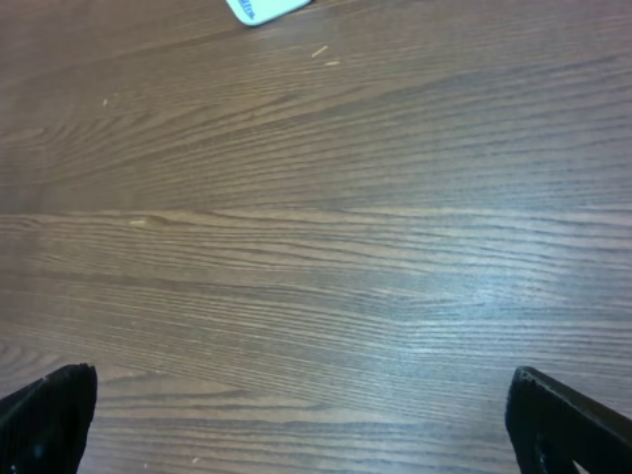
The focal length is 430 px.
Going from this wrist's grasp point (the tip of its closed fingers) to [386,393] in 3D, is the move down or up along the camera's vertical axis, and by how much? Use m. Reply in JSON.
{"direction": "down", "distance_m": 0.085}

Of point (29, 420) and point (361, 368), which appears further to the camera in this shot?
point (361, 368)

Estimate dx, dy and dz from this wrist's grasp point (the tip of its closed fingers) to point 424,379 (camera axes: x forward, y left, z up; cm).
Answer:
(22.7, -8.5, -7.2)

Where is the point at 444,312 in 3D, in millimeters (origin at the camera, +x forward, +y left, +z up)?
(329, -97, -58)

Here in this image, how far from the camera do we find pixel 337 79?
412mm

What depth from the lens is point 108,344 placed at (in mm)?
433

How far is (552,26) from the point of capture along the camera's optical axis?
35.3 centimetres

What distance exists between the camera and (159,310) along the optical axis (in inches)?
16.55

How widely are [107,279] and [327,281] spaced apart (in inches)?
9.91

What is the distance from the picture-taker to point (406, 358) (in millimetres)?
330

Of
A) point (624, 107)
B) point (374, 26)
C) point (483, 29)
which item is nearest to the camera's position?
point (624, 107)

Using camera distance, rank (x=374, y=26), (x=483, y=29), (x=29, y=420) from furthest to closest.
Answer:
(x=374, y=26) → (x=483, y=29) → (x=29, y=420)

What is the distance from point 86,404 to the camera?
92 millimetres

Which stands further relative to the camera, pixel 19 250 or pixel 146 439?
pixel 19 250

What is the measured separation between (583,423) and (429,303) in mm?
268

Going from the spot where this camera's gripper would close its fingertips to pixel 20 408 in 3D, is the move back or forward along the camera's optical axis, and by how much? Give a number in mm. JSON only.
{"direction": "back", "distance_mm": 25}

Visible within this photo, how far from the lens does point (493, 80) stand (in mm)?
359

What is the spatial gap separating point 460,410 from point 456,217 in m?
0.143

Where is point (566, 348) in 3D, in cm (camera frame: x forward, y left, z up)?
(29.7, -17.1, -7.6)

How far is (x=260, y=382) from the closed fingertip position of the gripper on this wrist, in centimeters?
29.0

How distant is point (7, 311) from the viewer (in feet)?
1.632

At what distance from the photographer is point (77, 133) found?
530mm

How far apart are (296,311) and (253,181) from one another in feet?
0.447

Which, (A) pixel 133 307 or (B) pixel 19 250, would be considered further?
(B) pixel 19 250

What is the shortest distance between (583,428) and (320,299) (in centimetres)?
29.7

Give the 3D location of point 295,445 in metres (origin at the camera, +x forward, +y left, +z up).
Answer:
(0.343, 0.017, -0.168)

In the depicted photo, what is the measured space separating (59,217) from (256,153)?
0.271m
